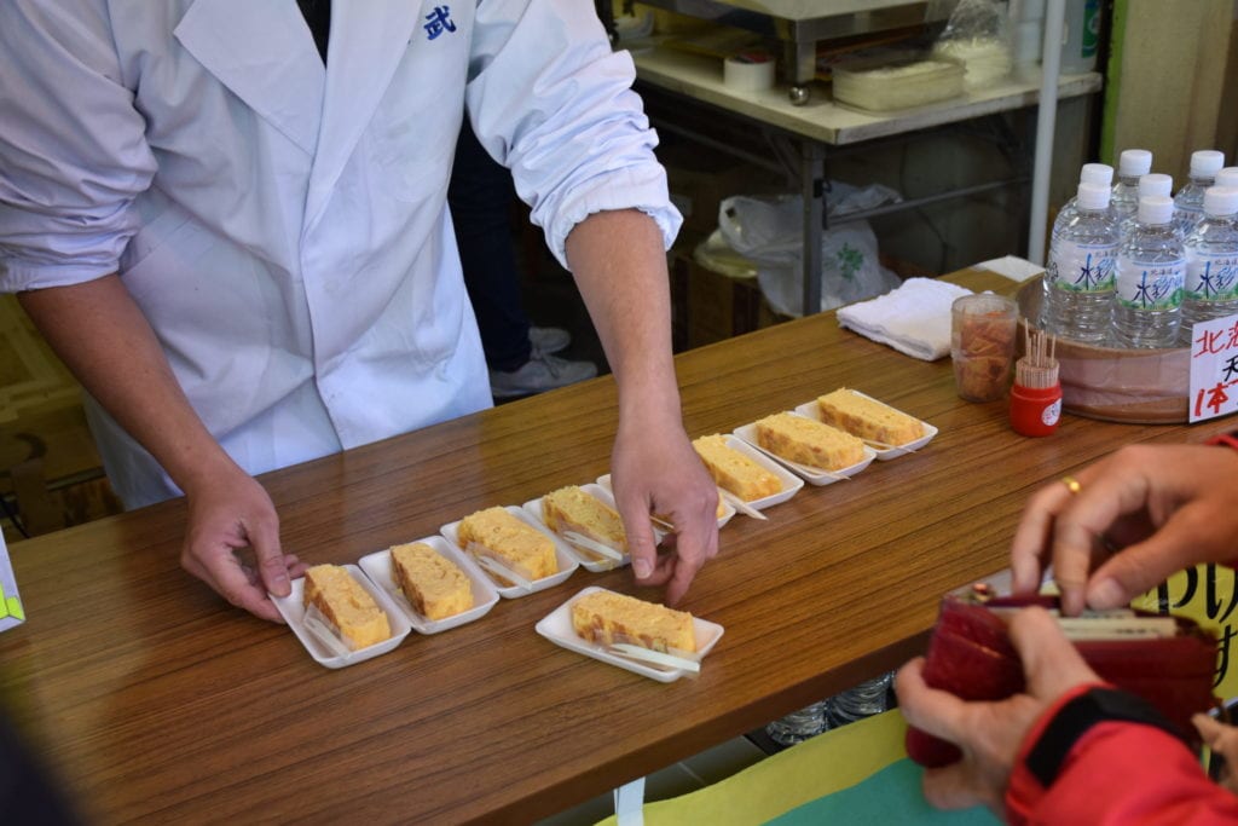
Q: Could you tell me whether the bottle with blue label located at (1082, 267) would fit into a gap 11 centimetres wide?
A: yes
Q: Give me the width of the plastic bag located at (786, 247), please. Measure in centimeters. Roughly is fine. Spell it out.
A: thirty centimetres
Q: Which one is closer up, the white sneaker located at (539, 375) or the white towel?
A: the white towel
Q: Give me the depth of the plastic bag located at (786, 247). Measure in centimeters. Roughly is fine. Spell it out.
A: three hundred fifteen centimetres
